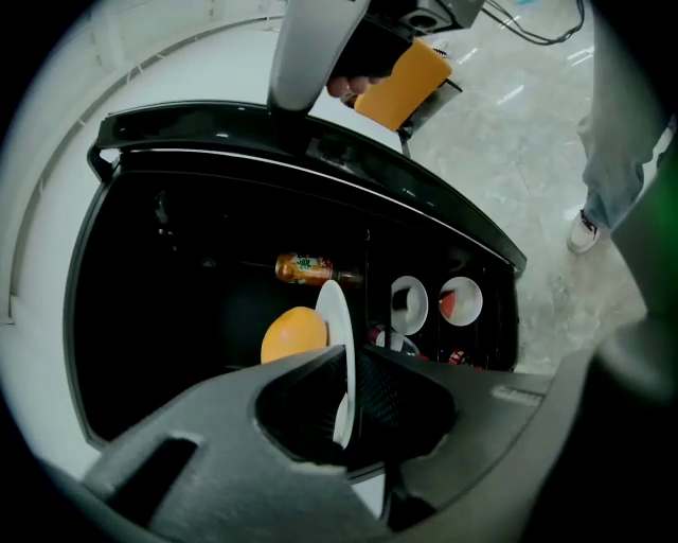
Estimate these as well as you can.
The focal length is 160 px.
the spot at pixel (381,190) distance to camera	17.0 cm
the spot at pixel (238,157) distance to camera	11.7 cm
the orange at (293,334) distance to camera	14.1 cm
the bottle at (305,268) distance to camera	30.5 cm
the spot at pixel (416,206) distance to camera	19.2 cm
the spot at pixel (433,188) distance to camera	17.4 cm
